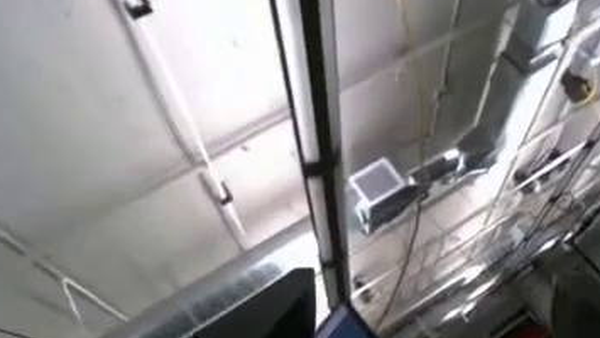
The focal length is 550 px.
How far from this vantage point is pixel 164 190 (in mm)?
3507

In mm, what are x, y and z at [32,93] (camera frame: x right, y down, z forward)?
(-1205, -339, 2737)

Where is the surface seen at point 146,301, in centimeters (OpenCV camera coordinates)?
(-112.0, 99.2, 423.1)

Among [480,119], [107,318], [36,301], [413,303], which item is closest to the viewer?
[36,301]

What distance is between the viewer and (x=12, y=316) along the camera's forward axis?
377.8 centimetres

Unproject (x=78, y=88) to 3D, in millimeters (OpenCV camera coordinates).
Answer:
(-1029, -374, 2797)

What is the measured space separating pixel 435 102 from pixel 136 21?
2217 millimetres

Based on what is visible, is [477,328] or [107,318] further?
[477,328]

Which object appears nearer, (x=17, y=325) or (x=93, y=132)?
(x=93, y=132)

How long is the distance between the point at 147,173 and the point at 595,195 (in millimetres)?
4760

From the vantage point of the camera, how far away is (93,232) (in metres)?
3.542

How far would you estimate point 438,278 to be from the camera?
5.968 m

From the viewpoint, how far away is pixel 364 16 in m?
3.167

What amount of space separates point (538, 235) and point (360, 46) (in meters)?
3.688

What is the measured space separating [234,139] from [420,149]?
170.7cm

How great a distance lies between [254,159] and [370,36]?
1.072m

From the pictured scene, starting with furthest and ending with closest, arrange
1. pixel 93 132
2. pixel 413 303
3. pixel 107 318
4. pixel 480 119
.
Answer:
pixel 413 303, pixel 480 119, pixel 107 318, pixel 93 132

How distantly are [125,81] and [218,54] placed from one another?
467 millimetres

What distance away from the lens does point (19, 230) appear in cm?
330.9

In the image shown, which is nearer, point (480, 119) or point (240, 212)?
point (240, 212)

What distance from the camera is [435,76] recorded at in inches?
149.68

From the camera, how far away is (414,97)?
12.854 ft

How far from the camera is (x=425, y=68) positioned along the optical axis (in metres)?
3.696
